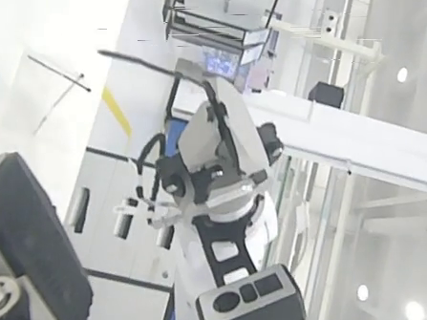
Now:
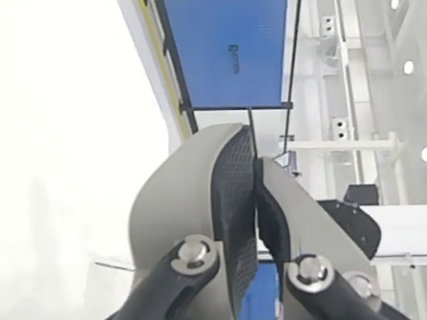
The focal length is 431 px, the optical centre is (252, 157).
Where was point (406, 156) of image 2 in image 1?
[382, 70]
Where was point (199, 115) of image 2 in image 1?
out of view
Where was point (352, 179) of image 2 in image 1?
[324, 77]
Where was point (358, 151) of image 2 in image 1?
[340, 51]
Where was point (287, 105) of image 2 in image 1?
out of view
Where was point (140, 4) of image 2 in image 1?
out of view
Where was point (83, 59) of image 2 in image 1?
out of view
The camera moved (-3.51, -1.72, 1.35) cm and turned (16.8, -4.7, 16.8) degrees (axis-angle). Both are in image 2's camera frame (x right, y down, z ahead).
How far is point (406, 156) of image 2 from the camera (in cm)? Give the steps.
Same point in image 1: (382, 70)
Lens distortion: small
Corrected for the turn = (382, 70) rotated by (-16.8, 4.7, -16.8) degrees = (404, 156)
Shift in x = 404 - 406 = -2 px, too small to triangulate
Depth ≈ 566.0 cm
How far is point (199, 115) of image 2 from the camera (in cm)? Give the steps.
Same point in image 1: out of view, so can't triangulate
Depth ≈ 371.8 cm
